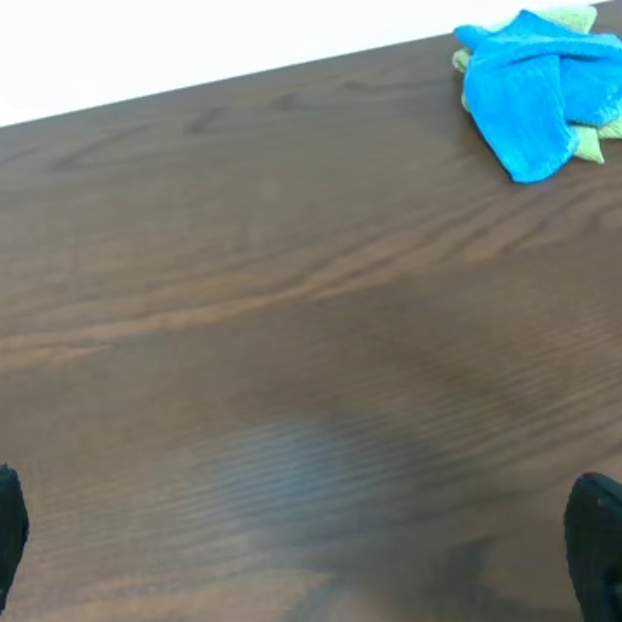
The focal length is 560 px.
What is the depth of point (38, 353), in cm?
38.7
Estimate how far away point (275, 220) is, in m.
0.453
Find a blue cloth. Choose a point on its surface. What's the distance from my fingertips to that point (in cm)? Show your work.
Where the fingertips would meet: at (287, 514), depth ≈ 9.5 cm
Blue cloth: at (553, 78), depth ≈ 45.7 cm
Forward = object depth − fingertip depth = 45.7 − 9.5 = 36.2 cm
Right of the fingertips ≈ 21.8 cm
Down from the fingertips ≈ -22.4 cm
Distance = √(forward² + right² + down²) = √(36.2² + 21.8² + (-22.4)²) = 47.8 cm
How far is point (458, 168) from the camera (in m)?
0.473
